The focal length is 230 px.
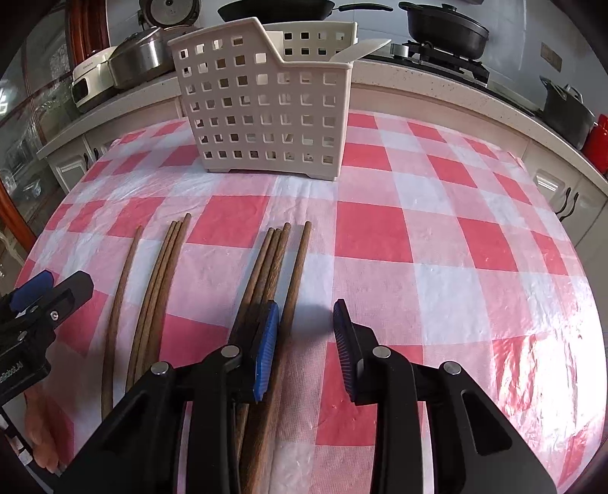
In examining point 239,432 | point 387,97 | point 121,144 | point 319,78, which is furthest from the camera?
point 121,144

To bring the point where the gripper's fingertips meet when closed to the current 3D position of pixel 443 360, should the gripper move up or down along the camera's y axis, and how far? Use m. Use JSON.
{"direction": "down", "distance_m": 0.026}

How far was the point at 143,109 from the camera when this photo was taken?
1.098 feet

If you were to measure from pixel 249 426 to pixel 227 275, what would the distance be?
9.3 cm

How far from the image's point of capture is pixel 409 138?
0.277m

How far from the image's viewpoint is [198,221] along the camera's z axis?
17.8 cm

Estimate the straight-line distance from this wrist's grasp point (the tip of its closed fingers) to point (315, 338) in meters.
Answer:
0.014

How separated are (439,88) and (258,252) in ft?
1.207

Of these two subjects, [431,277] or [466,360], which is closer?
[466,360]

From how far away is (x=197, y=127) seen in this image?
179mm

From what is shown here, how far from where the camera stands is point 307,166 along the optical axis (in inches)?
7.78

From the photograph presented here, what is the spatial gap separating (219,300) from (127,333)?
0.074 m

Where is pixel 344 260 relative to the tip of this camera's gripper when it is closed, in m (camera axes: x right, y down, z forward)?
(0.025, -0.031, 0.024)

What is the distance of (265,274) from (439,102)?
38.8 cm

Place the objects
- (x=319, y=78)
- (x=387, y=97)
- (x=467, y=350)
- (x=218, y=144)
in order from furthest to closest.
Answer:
1. (x=387, y=97)
2. (x=218, y=144)
3. (x=319, y=78)
4. (x=467, y=350)

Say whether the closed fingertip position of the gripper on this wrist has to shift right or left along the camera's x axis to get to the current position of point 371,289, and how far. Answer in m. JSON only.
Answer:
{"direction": "right", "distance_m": 0.039}

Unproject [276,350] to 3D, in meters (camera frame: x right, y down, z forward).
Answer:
(-0.016, 0.052, 0.116)

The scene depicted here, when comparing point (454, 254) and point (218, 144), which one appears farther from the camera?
point (218, 144)

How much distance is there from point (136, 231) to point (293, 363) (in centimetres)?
17.6

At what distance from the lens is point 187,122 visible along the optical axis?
34.5 cm

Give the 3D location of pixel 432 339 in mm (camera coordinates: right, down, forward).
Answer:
(75, 51, 117)

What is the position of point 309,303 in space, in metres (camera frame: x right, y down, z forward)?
(0.003, 0.030, 0.134)

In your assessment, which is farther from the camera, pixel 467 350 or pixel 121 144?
pixel 121 144

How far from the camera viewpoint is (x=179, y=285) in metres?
0.142

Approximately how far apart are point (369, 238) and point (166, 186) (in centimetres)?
21.2

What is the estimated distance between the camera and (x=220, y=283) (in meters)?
0.143

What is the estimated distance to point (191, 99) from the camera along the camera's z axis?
156 mm
